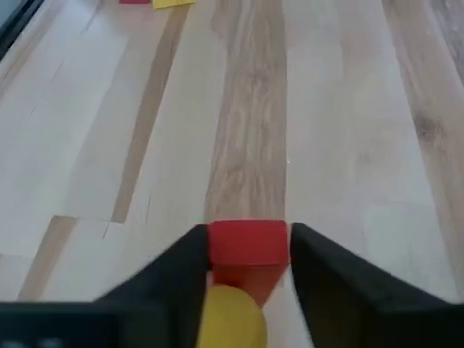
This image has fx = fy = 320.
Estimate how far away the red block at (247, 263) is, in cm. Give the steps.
True size ≈ 2.1 cm
Edges: (212, 263), (288, 263)
Size in pixels = 288 - 212 = 76 px
Depth = focal length * true size / size in pixels = 320 * 2.1 / 76 = 8.8 cm
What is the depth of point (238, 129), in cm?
22.1
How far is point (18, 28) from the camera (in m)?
0.289
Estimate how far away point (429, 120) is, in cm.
22.3
